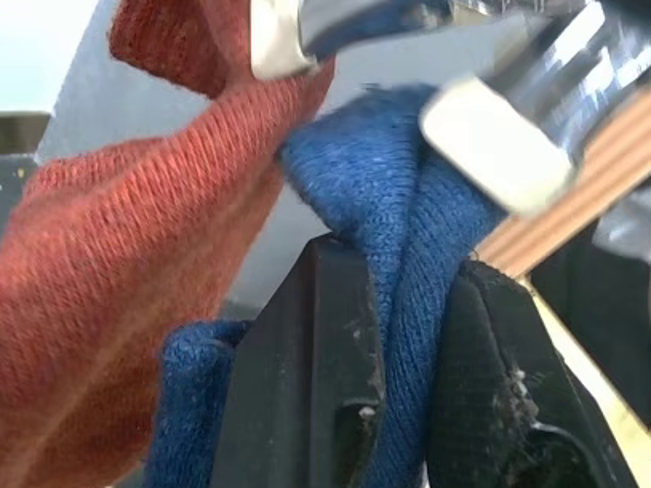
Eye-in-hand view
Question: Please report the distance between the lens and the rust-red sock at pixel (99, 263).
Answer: Roughly 9.8 centimeters

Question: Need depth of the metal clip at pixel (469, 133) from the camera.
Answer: Roughly 8.3 centimeters

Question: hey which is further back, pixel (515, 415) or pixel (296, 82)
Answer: Pixel (296, 82)

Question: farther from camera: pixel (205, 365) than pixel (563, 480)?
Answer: Yes

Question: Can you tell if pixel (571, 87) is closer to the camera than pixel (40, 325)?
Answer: Yes

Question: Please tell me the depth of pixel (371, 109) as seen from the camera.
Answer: Roughly 9.3 centimeters

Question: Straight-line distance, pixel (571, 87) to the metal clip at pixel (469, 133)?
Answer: Roughly 1.4 centimeters

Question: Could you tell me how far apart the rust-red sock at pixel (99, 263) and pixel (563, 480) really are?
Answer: Roughly 7.1 centimeters

